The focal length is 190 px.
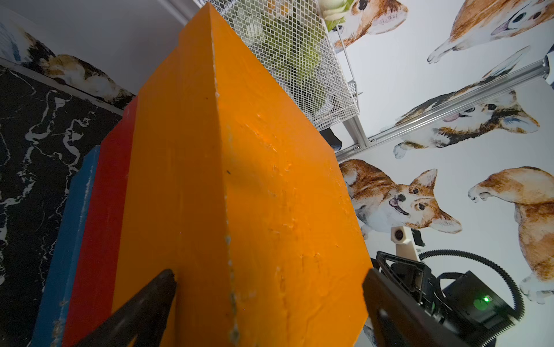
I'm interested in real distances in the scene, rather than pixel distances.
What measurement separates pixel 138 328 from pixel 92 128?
43.8 cm

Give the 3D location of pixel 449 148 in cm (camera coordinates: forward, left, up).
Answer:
(67.3, -62.3, 6.9)

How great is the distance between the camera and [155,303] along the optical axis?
0.079 meters

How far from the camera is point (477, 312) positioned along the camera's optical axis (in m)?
0.306

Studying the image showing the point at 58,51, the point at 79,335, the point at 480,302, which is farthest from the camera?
the point at 58,51

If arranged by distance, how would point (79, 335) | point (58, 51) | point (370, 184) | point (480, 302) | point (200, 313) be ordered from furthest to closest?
point (370, 184) → point (58, 51) → point (480, 302) → point (79, 335) → point (200, 313)

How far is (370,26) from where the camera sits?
41.0cm

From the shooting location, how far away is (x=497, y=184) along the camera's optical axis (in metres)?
0.593

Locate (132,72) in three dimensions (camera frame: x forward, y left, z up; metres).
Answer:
(0.399, 0.287, 0.188)

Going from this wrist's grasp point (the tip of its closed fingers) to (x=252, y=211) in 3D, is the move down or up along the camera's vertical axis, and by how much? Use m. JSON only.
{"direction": "up", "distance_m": 0.030}

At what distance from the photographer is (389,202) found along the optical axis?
73.7 cm

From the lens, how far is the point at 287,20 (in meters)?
0.232

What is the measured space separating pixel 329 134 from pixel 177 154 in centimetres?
68.0

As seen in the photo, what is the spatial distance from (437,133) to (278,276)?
0.865 metres

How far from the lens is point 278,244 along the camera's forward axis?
0.111 meters

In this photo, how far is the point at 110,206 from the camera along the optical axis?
0.178 m

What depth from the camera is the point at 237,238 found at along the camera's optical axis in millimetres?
87

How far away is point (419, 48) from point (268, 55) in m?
0.452

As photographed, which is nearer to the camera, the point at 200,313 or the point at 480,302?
the point at 200,313

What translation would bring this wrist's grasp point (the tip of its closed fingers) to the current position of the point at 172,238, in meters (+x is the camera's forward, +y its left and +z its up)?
(0.009, 0.053, 0.016)

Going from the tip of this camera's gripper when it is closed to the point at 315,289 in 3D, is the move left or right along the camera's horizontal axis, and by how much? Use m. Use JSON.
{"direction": "right", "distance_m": 0.030}

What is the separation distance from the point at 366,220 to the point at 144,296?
0.824 metres

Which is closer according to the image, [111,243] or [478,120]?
[111,243]

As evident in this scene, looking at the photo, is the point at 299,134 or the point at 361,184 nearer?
the point at 299,134

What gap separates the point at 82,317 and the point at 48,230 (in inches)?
8.01

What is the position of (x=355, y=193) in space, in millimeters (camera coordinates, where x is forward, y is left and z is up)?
(811, -353, -93)

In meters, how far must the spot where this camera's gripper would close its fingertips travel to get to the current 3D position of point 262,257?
0.011
